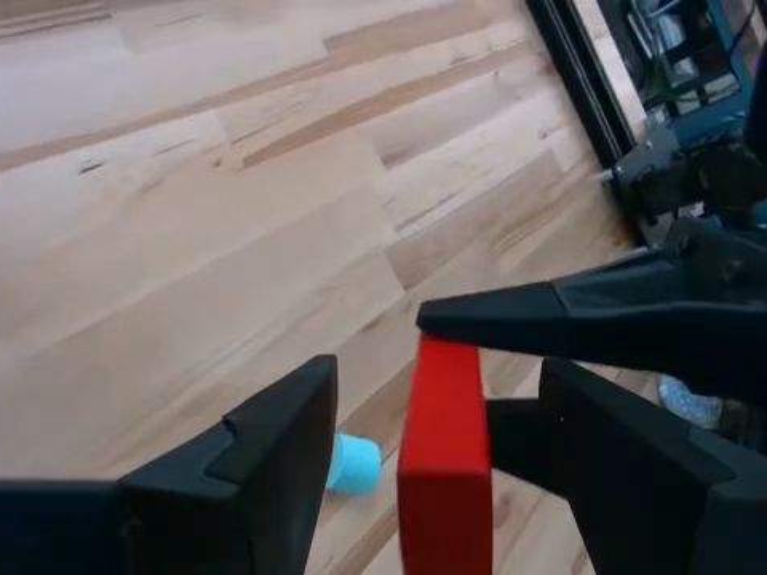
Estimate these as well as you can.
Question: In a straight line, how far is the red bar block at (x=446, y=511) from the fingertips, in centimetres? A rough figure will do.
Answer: 4 cm

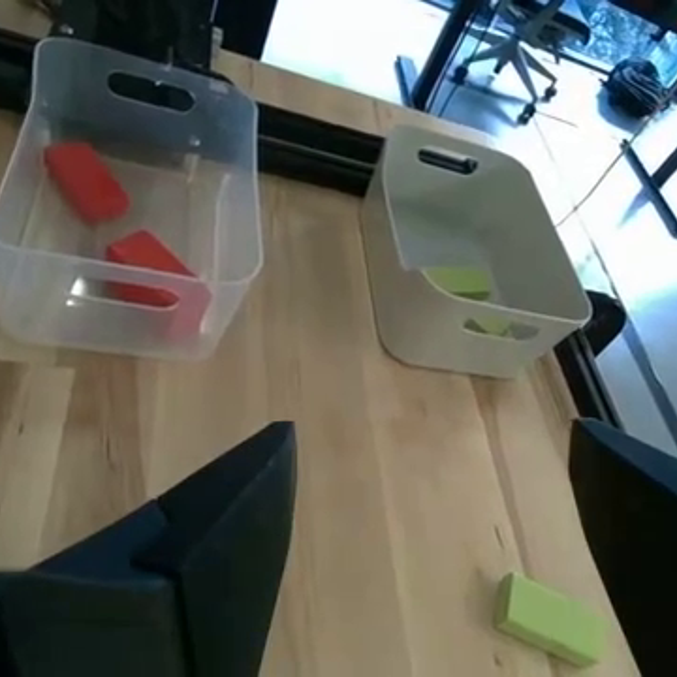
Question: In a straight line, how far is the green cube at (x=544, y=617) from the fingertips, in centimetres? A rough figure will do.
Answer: 28 cm

